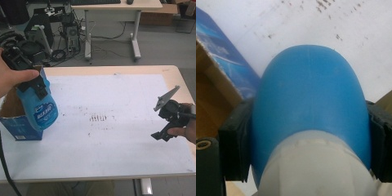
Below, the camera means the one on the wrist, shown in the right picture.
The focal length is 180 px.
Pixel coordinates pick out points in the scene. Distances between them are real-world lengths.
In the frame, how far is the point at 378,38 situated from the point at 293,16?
185mm

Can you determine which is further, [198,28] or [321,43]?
[321,43]

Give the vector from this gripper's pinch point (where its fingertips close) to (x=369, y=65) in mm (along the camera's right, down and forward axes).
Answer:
(156, -77, 271)

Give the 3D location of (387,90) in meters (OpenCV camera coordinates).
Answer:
(0.204, -0.017, 0.392)

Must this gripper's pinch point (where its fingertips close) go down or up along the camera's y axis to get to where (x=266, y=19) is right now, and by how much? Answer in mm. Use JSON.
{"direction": "up", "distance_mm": 175}

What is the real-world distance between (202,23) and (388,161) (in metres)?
0.318

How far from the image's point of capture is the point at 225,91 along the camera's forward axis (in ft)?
1.311

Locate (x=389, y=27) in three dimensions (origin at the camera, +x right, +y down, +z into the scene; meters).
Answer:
(0.199, -0.147, 0.373)

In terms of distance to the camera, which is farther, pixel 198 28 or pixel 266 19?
pixel 266 19

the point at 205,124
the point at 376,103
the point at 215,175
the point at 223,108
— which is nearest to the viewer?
the point at 215,175

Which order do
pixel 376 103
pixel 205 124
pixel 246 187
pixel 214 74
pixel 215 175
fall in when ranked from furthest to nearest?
pixel 376 103
pixel 246 187
pixel 214 74
pixel 205 124
pixel 215 175

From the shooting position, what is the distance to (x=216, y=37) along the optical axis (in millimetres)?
304

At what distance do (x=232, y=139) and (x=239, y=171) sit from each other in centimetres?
1.5

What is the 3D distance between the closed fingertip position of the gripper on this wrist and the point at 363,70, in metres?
0.316

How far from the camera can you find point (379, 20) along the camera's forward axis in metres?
0.372

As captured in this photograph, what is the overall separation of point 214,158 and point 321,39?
0.361 meters

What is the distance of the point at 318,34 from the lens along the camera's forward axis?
0.379 metres

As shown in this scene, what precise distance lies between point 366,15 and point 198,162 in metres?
0.410

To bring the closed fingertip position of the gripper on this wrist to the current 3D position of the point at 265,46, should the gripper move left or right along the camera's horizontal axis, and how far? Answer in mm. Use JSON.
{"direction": "left", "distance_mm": 67}

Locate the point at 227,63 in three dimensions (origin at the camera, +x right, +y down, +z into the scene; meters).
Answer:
(-0.100, -0.052, 0.261)

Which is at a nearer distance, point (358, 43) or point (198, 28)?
point (198, 28)

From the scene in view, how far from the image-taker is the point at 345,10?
37.1 cm

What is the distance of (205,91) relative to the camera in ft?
1.144

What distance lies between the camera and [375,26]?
373 millimetres

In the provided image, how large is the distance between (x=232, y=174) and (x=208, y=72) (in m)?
0.371

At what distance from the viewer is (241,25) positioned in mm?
381

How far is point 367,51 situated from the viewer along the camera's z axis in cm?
38.1
